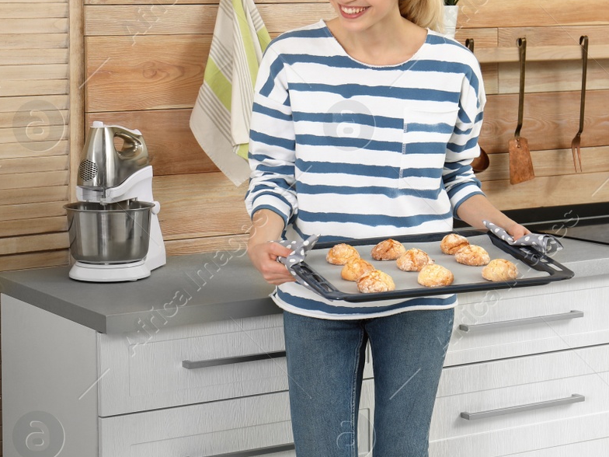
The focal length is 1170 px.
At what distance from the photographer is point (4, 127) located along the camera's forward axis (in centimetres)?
243

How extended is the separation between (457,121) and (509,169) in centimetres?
94

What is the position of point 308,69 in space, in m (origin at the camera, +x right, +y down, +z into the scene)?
(0.01, -0.29, 2.16)

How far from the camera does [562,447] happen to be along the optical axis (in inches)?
107

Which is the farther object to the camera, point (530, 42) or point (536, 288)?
point (530, 42)

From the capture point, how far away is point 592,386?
2.75 meters

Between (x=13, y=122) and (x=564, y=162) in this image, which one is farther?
(x=564, y=162)

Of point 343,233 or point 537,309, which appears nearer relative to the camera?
point 343,233

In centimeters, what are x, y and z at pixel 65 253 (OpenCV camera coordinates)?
(-53, 6, 256)

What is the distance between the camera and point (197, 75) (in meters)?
2.69

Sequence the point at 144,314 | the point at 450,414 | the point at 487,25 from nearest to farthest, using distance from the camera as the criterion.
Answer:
the point at 144,314 → the point at 450,414 → the point at 487,25

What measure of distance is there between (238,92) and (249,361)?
2.07ft

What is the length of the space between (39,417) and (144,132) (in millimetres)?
693

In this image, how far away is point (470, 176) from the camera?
7.63 ft

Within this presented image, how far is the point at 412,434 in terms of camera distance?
2.17 m

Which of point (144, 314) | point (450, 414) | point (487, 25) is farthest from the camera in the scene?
point (487, 25)

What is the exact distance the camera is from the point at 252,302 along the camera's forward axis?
2260 mm

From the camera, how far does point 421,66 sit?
7.14 ft

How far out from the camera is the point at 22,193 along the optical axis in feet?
8.12

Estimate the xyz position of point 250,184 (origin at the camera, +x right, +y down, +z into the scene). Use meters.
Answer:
(-0.10, -0.08, 2.26)

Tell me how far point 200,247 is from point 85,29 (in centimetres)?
58

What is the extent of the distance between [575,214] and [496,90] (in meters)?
0.41

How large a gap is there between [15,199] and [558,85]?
1.56 meters
